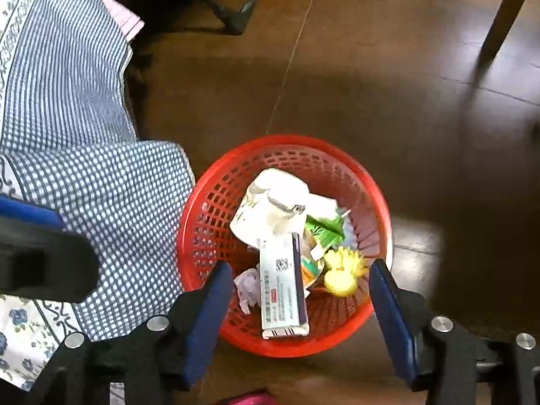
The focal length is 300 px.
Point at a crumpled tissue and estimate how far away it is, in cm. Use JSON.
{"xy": [249, 287], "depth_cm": 30.8}
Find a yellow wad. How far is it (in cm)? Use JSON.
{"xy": [342, 273], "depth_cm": 29.4}
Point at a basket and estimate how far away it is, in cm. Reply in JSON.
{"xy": [351, 328], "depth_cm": 22.7}
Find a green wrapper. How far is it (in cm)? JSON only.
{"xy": [325, 231], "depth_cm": 33.4}
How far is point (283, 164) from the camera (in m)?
0.318
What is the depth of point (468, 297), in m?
0.375
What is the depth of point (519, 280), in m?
0.361
